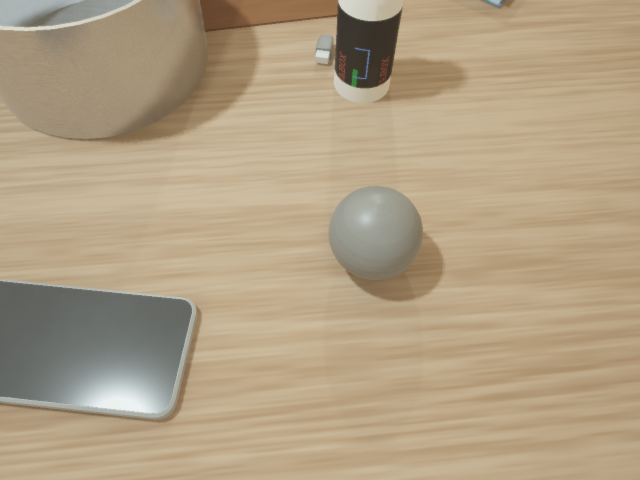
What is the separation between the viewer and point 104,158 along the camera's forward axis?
0.382 metres

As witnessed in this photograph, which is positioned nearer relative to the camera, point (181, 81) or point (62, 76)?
point (62, 76)

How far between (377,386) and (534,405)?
0.088m

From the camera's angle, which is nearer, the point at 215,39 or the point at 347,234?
the point at 347,234

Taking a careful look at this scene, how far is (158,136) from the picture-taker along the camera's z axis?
393 millimetres

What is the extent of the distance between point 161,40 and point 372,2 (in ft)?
0.463

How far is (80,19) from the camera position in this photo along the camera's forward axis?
45.1 centimetres

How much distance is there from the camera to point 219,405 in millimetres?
294

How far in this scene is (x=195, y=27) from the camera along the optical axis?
38.7 centimetres

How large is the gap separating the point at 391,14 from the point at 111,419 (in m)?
0.301

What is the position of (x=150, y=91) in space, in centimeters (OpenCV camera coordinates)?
(-12.0, -10.5, 37.4)

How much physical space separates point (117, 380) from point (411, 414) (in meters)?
0.163

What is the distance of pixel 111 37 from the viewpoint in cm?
32.5

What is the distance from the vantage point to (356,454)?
0.282 meters

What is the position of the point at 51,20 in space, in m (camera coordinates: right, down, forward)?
(-0.227, -0.186, 0.449)

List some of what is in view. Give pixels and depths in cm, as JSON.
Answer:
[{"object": "plug", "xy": [324, 49], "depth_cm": 43.1}]

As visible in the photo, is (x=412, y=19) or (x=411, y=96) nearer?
(x=411, y=96)

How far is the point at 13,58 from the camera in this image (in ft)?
1.067
